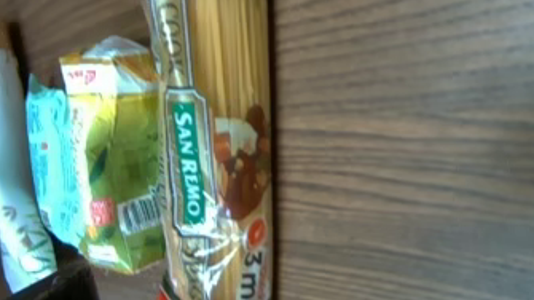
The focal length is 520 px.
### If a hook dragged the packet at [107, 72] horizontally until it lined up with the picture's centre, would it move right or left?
right

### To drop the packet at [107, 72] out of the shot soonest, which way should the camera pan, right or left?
right

